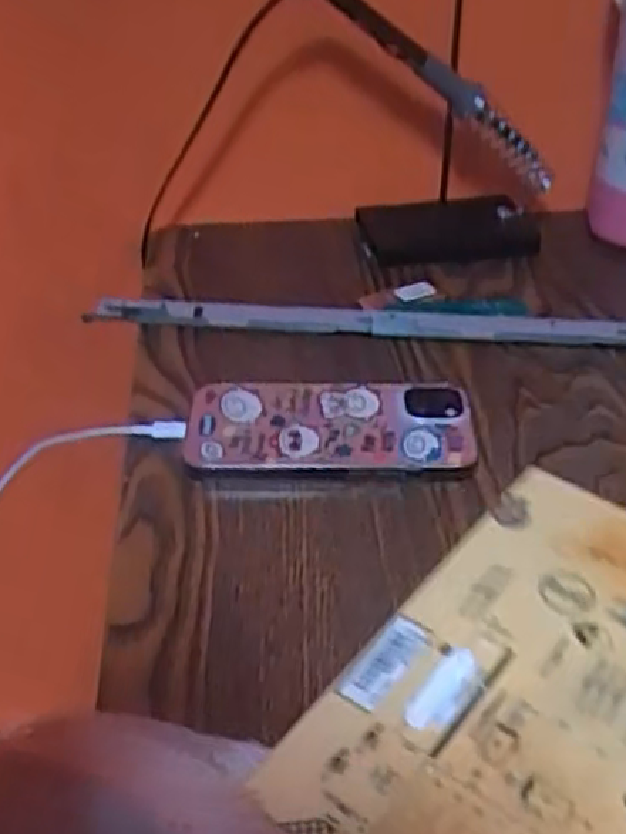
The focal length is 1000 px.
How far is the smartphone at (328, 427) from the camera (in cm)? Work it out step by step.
Edge pixels: (183, 431), (475, 431)
True span across the view: about 15.0 cm
Span in pixels = 475 - 183 = 292 px
Depth = focal length * true span / span in pixels = 1000 * 15.0 / 292 = 51.4 cm
